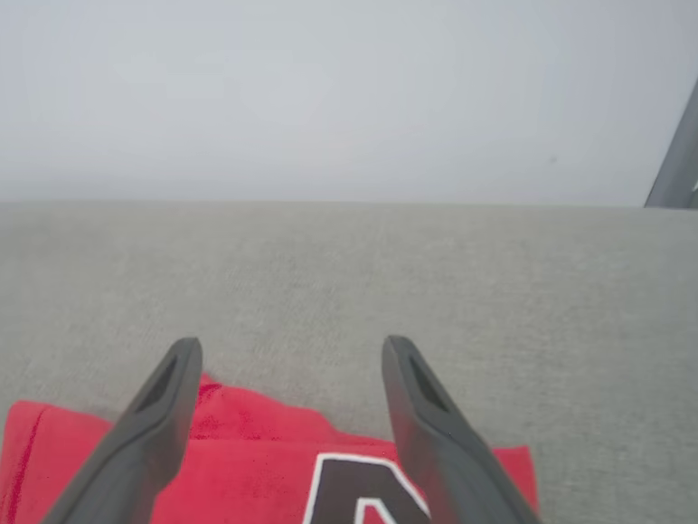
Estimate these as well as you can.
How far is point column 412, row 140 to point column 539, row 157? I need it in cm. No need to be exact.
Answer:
About 14 cm.
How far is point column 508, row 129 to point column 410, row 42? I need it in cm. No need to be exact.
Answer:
About 15 cm.
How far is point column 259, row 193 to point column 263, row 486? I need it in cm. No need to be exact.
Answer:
About 49 cm.
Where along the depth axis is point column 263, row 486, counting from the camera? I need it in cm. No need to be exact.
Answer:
About 19 cm.
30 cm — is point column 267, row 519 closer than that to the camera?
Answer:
Yes.
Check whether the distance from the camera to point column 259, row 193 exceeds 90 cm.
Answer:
No.
